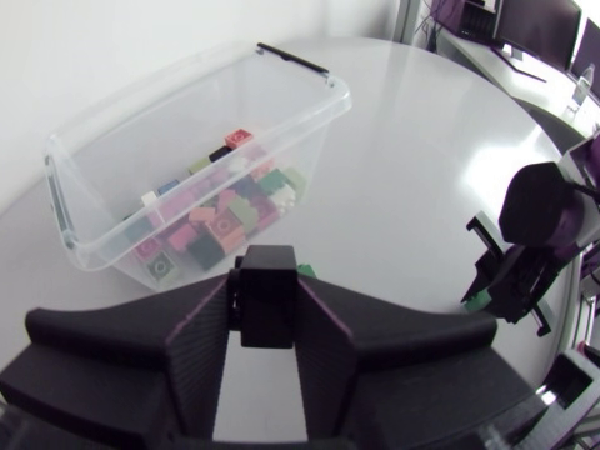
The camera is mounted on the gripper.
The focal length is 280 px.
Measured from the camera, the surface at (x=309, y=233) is 36.8 centimetres away.
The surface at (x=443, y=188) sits 42.8 centimetres from the camera.
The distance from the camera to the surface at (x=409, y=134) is 49.5 centimetres.
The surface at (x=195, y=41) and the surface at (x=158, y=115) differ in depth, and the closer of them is the surface at (x=158, y=115).
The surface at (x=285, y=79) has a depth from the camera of 29.7 centimetres.
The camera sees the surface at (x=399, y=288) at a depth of 33.5 centimetres.
